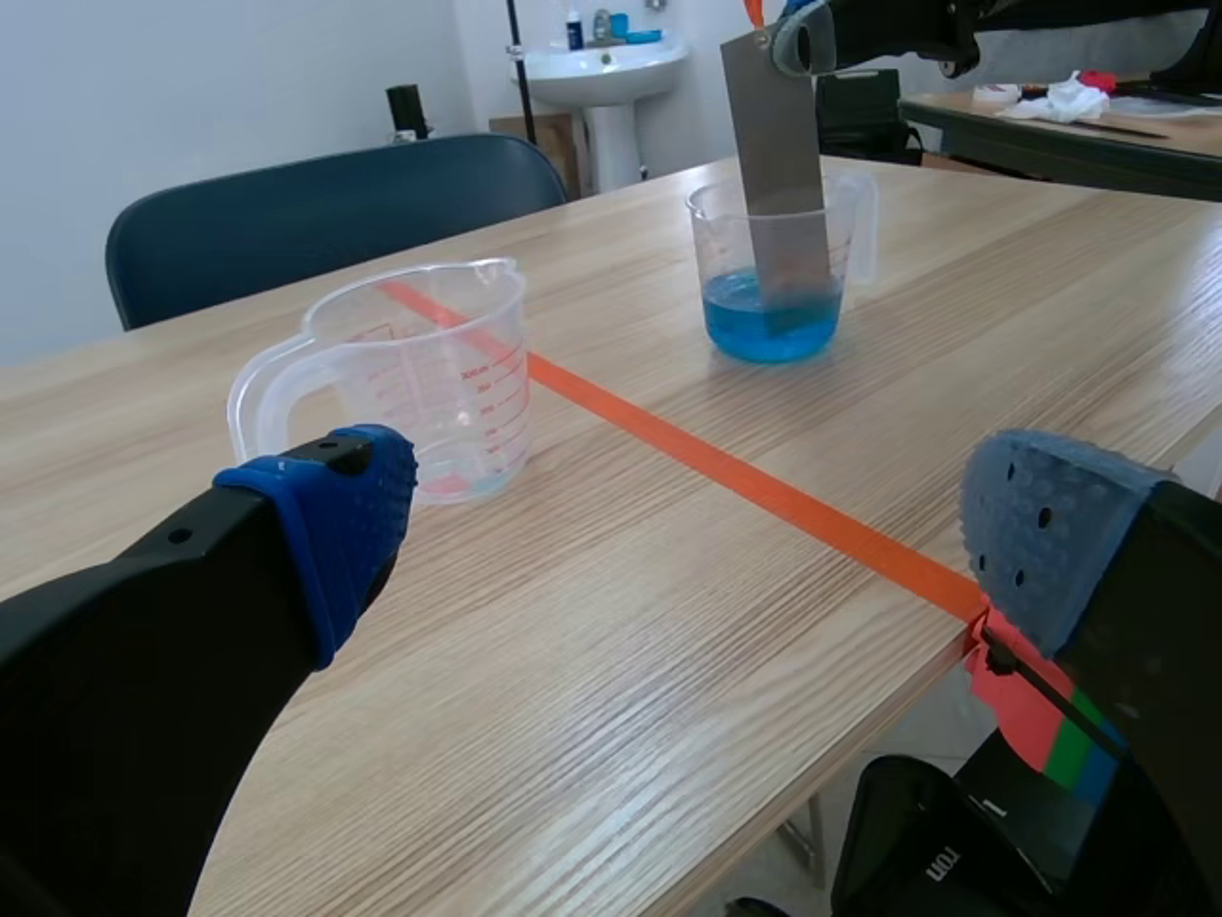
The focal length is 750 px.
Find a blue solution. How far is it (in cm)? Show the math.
Position in the image: (787, 329)
Edge pixels: (705, 309), (835, 327)
Apparent size = √((835 - 705)² + (327 - 309)²) = 131 px
Actual size ≈ 7.4 cm
Depth = focal length · actual size / apparent size = 750 · 7.4 / 131 = 42.4 cm
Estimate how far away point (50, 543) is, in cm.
34.3
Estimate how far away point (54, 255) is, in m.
1.787
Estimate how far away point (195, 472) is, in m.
0.385
